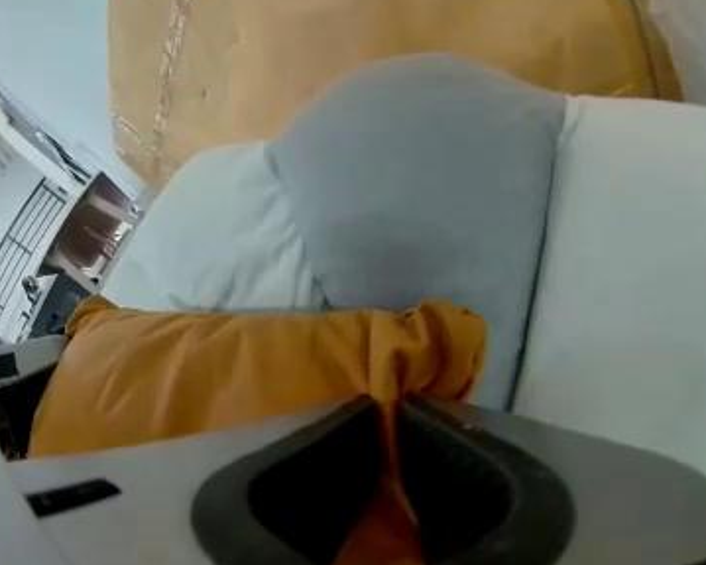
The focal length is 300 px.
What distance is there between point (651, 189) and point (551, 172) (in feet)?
0.20

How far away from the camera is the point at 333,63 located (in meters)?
0.40

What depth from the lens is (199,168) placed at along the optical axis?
30.4 cm

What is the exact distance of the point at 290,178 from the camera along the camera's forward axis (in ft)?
0.83

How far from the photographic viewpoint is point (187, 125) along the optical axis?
70.6 cm

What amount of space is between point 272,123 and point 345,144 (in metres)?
0.47

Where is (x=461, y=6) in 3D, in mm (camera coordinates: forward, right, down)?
(254, 123, -330)

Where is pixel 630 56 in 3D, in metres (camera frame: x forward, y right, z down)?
(0.198, 0.318, -0.259)

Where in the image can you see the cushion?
(235,367)

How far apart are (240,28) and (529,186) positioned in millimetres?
542

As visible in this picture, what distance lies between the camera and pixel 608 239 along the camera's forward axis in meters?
0.12

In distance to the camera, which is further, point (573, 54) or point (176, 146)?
point (176, 146)

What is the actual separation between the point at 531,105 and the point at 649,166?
8.1 cm

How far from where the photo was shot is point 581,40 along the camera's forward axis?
0.713 feet

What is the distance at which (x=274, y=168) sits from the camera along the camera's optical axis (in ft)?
0.87

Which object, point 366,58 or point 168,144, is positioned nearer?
point 366,58

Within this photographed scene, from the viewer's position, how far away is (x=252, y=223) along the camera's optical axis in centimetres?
26.6

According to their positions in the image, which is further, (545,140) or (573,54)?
(573,54)
